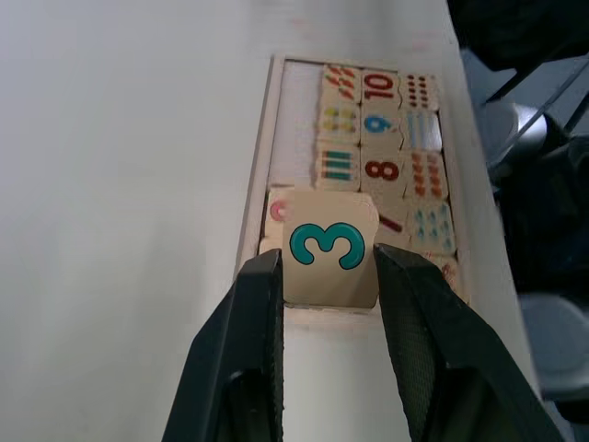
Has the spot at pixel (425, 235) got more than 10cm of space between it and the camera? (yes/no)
Yes.
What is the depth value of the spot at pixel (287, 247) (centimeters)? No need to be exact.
~10cm.
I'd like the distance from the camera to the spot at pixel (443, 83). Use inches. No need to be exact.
~11in.
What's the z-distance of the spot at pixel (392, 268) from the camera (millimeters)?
~84mm.
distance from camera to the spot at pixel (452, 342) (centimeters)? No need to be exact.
~6cm.
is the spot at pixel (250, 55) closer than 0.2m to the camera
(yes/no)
No.
